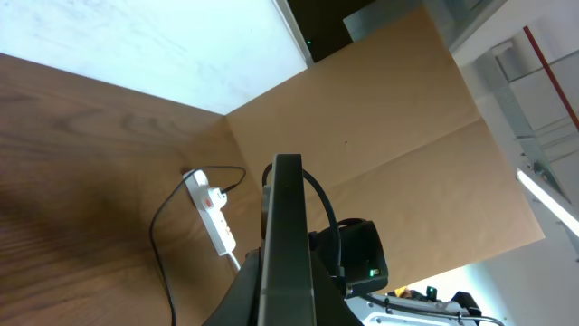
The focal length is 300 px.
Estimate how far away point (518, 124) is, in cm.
277.0
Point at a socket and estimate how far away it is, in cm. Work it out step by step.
Position in the image: (213, 213)
Opposite edges: (196, 170), (233, 249)
Apparent span = √((233 - 196)² + (249 - 170)²) = 87 px
Physical span ≈ 20.4 cm
Distance from the camera = focal length × physical span / apparent span = 300 × 20.4 / 87 = 70.3 cm
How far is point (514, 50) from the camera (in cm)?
267.0
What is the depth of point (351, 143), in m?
0.99
